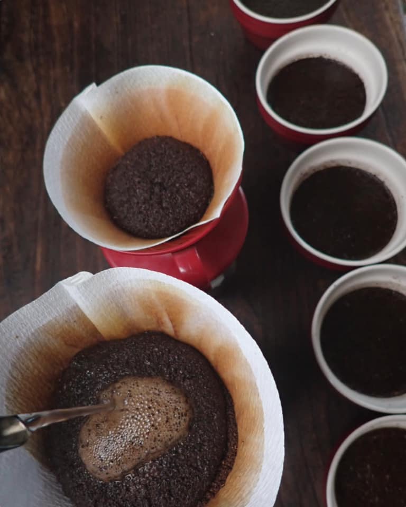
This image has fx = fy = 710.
**Question:** Tell me the distance from the viewpoint to the red ceramic cup at x=330, y=49.
1: 48.0 cm 2: 32.1 cm 3: 21.5 cm
**Answer:** 1: 48.0 cm

**Question:** What depth would a depth sensor at the camera report for pixel x=67, y=59?
1: 101.1 cm 2: 50.7 cm
**Answer:** 2: 50.7 cm

**Question:** Which is farther out, pixel x=394, y=81 or pixel x=204, y=132?
1: pixel x=394, y=81 2: pixel x=204, y=132
**Answer:** 1: pixel x=394, y=81

**Question:** What's the range from the camera to the cup rim at x=333, y=129?
1: 44.4 cm 2: 87.0 cm
**Answer:** 1: 44.4 cm

